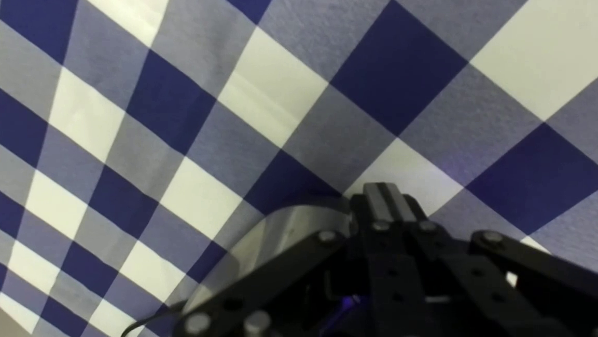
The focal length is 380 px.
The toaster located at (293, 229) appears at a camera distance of 17.3 cm.
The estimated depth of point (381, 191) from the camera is 15.9 cm.
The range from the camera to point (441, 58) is 15.8 cm.
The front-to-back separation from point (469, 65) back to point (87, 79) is 5.7 cm.
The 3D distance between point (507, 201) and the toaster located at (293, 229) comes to 10.2 cm.
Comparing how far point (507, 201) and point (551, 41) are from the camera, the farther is point (507, 201).
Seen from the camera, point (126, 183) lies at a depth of 24.3 cm.
